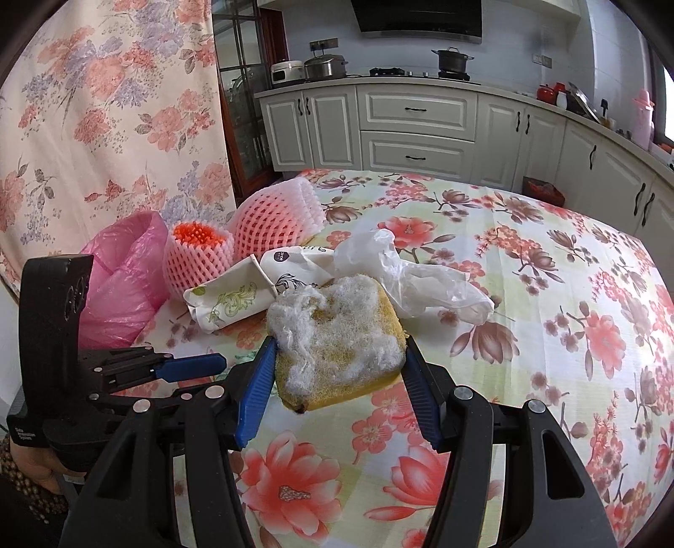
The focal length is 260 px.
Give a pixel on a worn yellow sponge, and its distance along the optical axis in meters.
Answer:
[337, 342], 0.110 meters

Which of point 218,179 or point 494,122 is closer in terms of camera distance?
point 218,179

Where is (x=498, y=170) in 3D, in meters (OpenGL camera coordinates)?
(0.994, 0.670, -1.294)

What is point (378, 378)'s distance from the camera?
102mm

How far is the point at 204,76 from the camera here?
46.2 cm

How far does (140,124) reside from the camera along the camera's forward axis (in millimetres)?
372

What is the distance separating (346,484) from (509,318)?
0.669 ft

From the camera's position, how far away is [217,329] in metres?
0.245

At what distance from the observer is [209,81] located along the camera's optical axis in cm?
48.2

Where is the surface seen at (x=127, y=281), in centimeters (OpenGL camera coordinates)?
(-24.0, -0.3, -22.3)

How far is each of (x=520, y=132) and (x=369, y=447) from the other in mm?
1689

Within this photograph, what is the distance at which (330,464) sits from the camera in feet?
0.486

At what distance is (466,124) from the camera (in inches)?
46.95

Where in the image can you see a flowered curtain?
[105,127]

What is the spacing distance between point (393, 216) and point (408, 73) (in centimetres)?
148.3

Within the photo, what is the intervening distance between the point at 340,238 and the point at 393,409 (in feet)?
0.718

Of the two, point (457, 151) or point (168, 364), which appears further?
point (457, 151)

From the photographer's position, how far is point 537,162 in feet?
3.677

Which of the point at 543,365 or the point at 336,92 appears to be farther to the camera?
the point at 336,92
